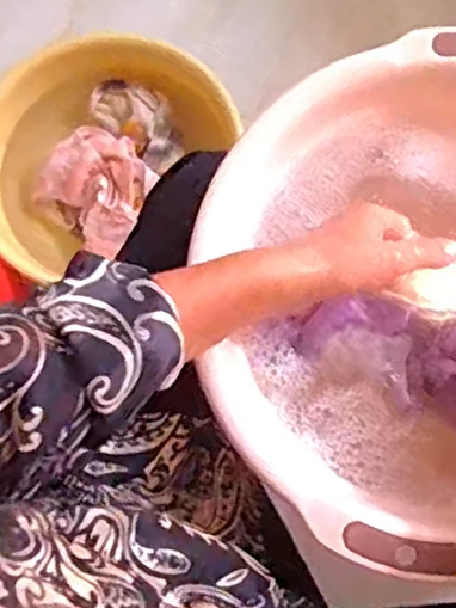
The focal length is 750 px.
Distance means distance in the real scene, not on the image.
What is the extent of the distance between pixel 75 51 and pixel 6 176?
0.202 metres

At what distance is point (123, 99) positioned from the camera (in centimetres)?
108.7

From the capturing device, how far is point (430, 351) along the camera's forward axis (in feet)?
1.821

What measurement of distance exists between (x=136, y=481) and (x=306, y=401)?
13.6cm

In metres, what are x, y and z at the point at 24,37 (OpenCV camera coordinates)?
(-0.326, -0.430, 1.229)

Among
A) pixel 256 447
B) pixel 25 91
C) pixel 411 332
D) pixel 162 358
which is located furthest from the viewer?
pixel 25 91

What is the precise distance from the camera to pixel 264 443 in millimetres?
512

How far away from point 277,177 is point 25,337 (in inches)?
10.39

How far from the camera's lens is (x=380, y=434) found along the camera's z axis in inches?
21.77

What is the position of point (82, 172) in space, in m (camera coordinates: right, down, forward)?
(-0.202, -0.185, 1.069)

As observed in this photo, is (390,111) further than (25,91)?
No

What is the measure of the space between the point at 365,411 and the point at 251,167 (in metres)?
0.203

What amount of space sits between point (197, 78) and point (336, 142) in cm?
53.0

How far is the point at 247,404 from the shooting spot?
20.72 inches

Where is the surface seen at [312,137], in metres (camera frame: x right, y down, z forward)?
(0.066, -0.130, 0.580)

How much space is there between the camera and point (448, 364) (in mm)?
551

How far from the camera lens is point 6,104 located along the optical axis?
3.417ft

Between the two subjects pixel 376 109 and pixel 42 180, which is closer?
pixel 376 109

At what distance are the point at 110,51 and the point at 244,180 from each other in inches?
22.60

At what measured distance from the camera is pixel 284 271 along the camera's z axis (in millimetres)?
478

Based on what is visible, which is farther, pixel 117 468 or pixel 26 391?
pixel 117 468

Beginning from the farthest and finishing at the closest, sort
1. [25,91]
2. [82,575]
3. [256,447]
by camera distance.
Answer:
[25,91]
[256,447]
[82,575]

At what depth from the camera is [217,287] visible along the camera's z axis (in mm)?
467
